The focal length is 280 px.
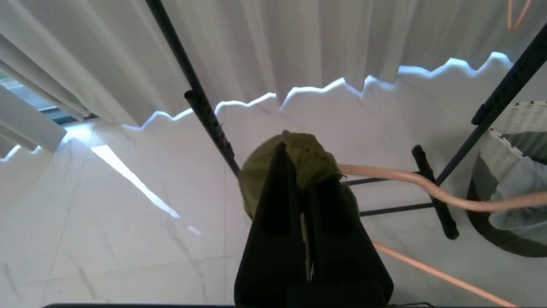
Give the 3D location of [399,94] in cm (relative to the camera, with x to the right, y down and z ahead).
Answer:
(64.7, -31.0, 140.9)

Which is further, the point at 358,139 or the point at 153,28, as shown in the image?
the point at 358,139

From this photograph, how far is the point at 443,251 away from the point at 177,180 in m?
1.166

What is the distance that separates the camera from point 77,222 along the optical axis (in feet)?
4.269

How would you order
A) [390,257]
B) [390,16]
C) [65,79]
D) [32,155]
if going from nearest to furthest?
1. [390,257]
2. [390,16]
3. [65,79]
4. [32,155]

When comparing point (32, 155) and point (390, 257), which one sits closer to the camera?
point (390, 257)

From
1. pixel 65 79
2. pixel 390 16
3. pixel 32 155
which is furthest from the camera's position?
pixel 32 155

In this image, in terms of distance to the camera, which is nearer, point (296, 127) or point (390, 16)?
point (390, 16)

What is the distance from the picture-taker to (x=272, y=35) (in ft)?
3.894

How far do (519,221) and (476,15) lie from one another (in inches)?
37.83

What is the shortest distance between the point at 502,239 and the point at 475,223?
3.77 inches

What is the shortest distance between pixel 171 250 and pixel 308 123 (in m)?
0.869

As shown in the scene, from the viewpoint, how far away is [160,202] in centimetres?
129.5

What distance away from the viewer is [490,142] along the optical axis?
0.778 metres

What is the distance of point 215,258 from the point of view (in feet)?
3.715

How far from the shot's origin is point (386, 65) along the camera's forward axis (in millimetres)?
1364

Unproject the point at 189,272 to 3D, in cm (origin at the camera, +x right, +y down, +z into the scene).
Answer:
(-34.0, 47.7, 112.0)

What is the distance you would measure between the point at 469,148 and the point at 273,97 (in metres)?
0.939

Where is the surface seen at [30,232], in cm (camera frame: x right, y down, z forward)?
(-116.3, 36.9, 130.8)

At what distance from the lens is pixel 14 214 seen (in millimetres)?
1373

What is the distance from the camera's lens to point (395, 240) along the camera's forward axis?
42.07 inches

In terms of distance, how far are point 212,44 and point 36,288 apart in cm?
128.4

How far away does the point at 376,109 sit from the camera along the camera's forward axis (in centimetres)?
138.8
